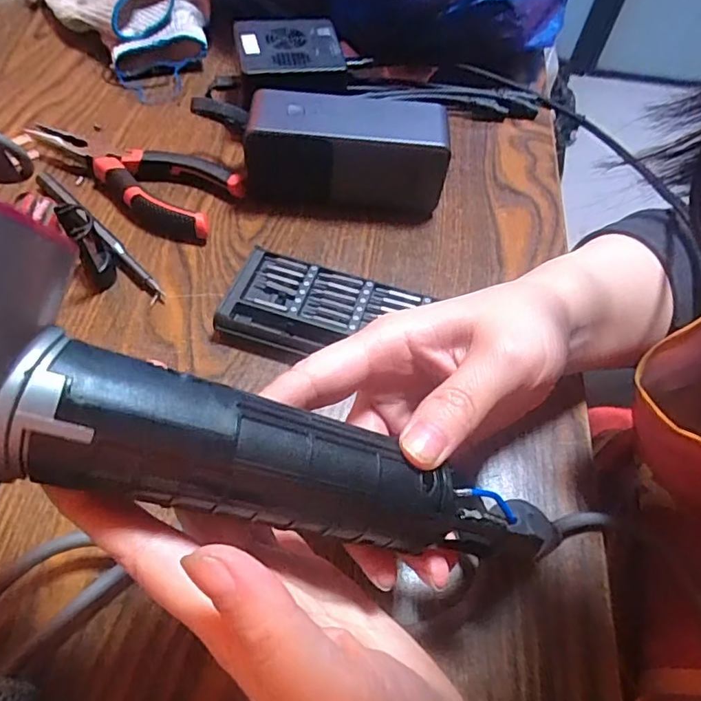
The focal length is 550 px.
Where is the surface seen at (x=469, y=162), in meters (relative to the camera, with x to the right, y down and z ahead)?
(0.089, -0.141, 0.427)

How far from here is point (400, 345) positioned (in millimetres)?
192

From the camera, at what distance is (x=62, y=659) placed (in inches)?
8.19

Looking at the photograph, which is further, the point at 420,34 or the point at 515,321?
the point at 420,34

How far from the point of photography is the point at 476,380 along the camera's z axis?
0.586 ft

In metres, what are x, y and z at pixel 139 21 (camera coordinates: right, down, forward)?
(-0.172, -0.265, 0.453)

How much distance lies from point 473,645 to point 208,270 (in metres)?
0.253

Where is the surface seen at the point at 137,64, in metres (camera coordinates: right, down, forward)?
(-0.171, -0.228, 0.446)

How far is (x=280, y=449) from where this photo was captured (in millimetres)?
146

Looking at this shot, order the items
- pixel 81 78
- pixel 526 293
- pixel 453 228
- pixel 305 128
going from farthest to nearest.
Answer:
pixel 81 78 → pixel 453 228 → pixel 305 128 → pixel 526 293

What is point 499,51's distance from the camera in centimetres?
46.7

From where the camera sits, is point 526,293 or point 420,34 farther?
point 420,34

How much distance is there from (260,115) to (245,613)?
1.034 feet

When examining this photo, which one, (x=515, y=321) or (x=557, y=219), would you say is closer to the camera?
(x=515, y=321)

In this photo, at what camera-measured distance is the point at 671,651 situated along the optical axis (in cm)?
25.6

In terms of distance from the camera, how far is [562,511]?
26.9 cm

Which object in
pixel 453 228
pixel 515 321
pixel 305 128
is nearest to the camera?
pixel 515 321

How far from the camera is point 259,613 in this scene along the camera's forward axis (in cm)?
11.6

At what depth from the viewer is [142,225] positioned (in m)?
0.356

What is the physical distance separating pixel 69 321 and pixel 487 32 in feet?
1.251

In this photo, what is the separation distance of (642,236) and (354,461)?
0.801ft

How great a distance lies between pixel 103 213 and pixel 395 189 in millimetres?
194

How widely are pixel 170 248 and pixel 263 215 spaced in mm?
67
